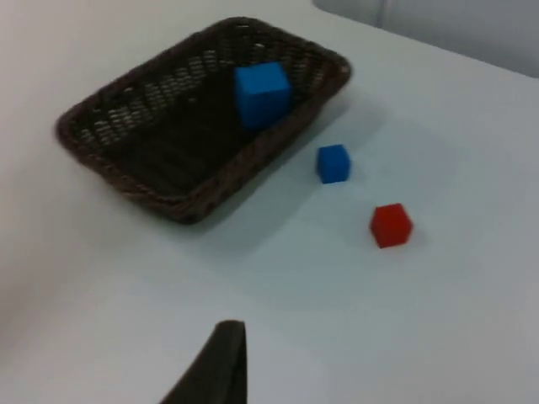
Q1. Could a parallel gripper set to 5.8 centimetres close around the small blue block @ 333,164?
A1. Yes.

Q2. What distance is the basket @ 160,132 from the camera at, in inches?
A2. Roughly 23.2 inches.

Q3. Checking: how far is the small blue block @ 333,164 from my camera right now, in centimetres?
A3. Roughly 53.1 centimetres.

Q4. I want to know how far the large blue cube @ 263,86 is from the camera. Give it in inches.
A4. Roughly 21.8 inches.

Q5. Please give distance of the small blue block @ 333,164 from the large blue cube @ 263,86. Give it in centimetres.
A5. Roughly 11.6 centimetres.

